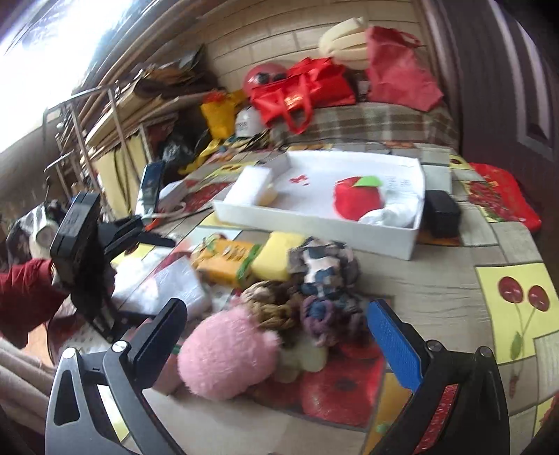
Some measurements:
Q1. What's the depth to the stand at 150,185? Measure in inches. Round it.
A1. ~17 in.

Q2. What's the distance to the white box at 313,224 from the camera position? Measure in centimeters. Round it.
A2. ~24 cm.

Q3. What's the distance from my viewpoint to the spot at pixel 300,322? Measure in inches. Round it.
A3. ~7 in.

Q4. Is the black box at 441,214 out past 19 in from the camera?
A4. No.

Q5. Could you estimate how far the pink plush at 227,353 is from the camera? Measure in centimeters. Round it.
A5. ~13 cm.

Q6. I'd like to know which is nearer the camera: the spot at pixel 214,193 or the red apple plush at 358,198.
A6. The red apple plush at 358,198.

